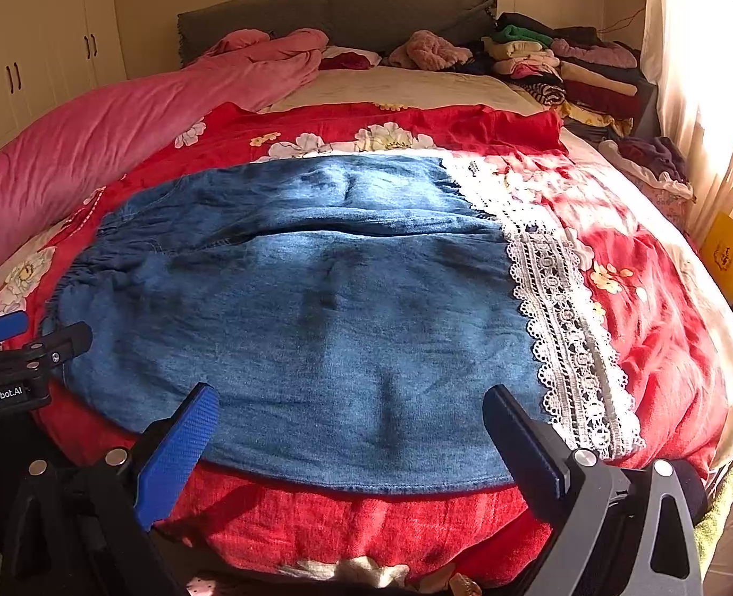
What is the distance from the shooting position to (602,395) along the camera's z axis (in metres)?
0.164

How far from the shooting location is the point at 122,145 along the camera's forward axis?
454mm

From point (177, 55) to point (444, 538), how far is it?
2905mm

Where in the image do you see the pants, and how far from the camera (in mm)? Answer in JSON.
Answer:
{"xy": [300, 320], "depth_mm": 224}

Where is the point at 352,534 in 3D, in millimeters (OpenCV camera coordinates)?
(-6, 139, 156)

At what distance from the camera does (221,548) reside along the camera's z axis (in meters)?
0.164

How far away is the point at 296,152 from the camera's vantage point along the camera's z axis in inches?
17.51

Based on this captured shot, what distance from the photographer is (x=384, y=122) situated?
0.495m

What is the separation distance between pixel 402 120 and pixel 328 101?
16.67 inches

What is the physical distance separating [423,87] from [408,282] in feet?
3.532

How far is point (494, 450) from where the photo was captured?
0.537 feet

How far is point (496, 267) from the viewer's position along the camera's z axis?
0.253m

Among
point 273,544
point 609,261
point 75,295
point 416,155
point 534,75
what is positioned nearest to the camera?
point 273,544

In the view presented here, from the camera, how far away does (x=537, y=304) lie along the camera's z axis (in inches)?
9.08

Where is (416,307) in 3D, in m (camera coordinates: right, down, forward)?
(0.036, 0.007, 0.233)

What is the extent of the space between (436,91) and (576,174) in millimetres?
727

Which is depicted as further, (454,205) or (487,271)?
(454,205)

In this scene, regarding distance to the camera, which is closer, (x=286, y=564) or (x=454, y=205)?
(x=286, y=564)
